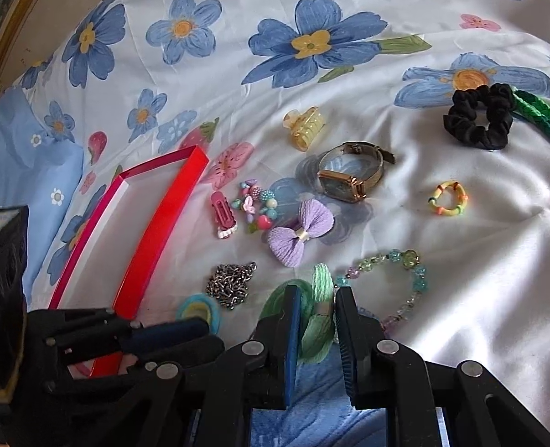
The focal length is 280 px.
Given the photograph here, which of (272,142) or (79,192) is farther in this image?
(79,192)

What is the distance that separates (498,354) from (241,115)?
41.2cm

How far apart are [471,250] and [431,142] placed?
109 millimetres

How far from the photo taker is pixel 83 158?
2.424ft

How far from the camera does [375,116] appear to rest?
0.242 m

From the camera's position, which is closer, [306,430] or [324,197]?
[306,430]

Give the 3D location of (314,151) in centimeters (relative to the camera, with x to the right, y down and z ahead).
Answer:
(3.8, -7.0, 26.4)

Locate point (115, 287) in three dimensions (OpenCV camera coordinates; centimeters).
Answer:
(-19.2, 7.4, 28.9)

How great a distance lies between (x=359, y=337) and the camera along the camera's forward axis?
0.272ft

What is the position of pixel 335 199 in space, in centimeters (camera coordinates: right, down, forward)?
(4.7, -1.9, 21.7)

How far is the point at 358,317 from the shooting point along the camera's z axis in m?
0.094

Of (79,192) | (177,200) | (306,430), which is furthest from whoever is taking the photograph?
(79,192)

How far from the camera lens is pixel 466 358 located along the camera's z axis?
9.5cm

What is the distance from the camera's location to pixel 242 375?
0.068 meters

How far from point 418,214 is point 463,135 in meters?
0.075

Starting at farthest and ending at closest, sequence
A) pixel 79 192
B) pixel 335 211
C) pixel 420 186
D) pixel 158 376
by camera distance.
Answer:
pixel 79 192, pixel 335 211, pixel 420 186, pixel 158 376

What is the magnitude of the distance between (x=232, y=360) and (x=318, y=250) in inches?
4.94

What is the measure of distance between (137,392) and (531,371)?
155 mm

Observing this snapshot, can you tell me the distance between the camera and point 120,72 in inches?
21.69

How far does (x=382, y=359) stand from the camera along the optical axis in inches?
2.79

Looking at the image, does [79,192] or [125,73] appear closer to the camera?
[125,73]

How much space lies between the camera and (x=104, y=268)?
327 mm
